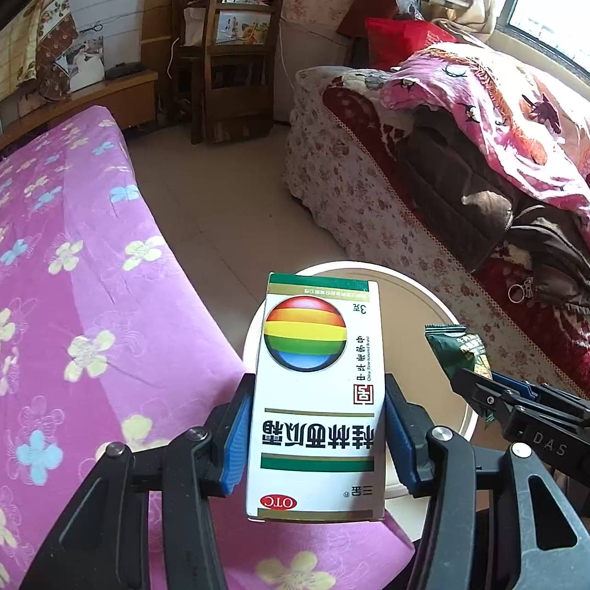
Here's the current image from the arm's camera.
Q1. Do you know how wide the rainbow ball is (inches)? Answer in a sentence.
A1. The rainbow ball is approximately 1.3 in in width.

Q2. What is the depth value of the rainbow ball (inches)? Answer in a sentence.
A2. Measured from the camera, the rainbow ball is 4.4 in away.

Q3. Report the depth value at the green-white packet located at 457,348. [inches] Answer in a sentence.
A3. From the viewpoint of this photo, the green-white packet located at 457,348 is 7.6 in away.

